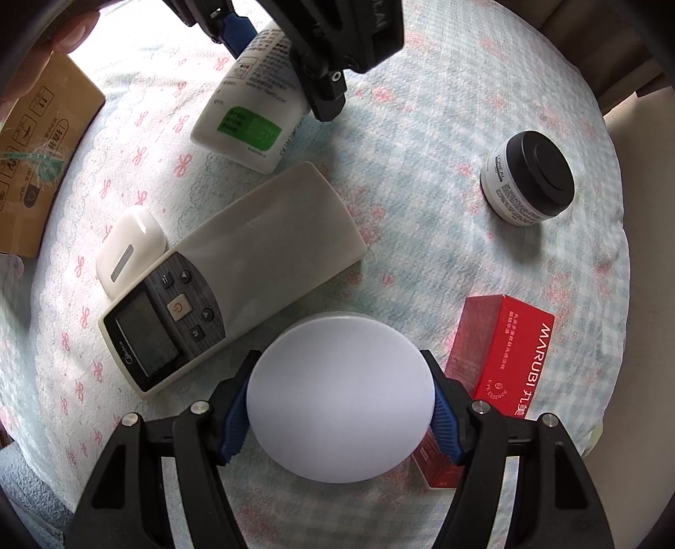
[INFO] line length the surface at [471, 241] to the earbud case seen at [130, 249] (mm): 205
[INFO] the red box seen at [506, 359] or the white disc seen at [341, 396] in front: white disc
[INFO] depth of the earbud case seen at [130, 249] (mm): 116
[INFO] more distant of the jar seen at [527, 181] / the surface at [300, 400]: jar seen at [527, 181]
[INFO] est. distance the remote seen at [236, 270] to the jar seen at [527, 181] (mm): 162
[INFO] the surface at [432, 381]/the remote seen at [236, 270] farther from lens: remote seen at [236, 270]
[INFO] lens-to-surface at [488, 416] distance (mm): 64
